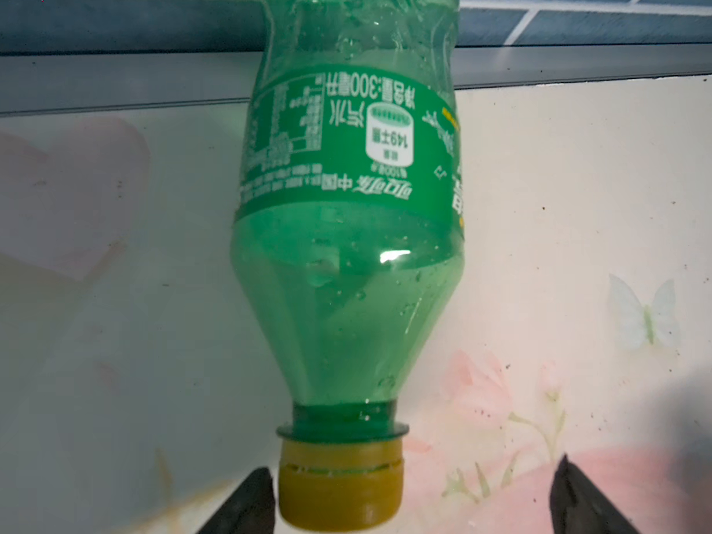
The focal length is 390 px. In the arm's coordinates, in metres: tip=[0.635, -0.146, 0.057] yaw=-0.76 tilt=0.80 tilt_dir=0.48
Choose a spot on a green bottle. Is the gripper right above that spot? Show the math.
Green bottle: at (351, 165)
Where the gripper would land: (368, 453)
Error right in the image ≈ -0.021 m
Error up in the image ≈ 0.063 m
Image right, in the arm's axes = (cos(yaw), sin(yaw)) = (cos(-0.76), sin(-0.76)) = (0.725, -0.689)
Image up, in the arm's axes = (-sin(yaw), cos(yaw)) = (0.689, 0.725)
Move = error right * image right + error up * image up = -0.021 * (0.725, -0.689) + 0.063 * (0.689, 0.725) = (0.028, 0.060) m
New position = tip + move = (0.635, -0.146) + (0.028, 0.060) = (0.663, -0.086) m
Length of the move = sqrt(0.028^2 + 0.060^2) = 0.066 m
Lined up (within 0.02 m)? 0.066 >= 0.02, so no
